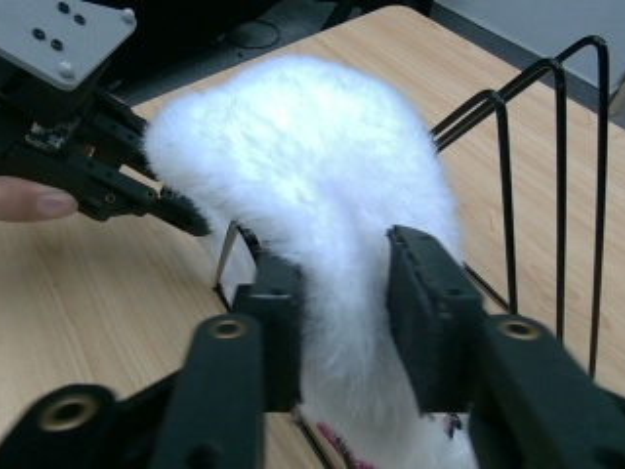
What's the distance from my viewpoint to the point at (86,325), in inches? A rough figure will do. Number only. 11
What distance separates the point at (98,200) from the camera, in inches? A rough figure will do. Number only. 9
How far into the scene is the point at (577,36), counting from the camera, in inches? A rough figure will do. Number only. 48
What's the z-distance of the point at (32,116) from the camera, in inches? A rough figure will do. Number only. 8
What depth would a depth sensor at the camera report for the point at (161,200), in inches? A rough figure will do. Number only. 9
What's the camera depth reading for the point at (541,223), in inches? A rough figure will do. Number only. 13
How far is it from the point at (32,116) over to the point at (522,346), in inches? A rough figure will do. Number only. 8
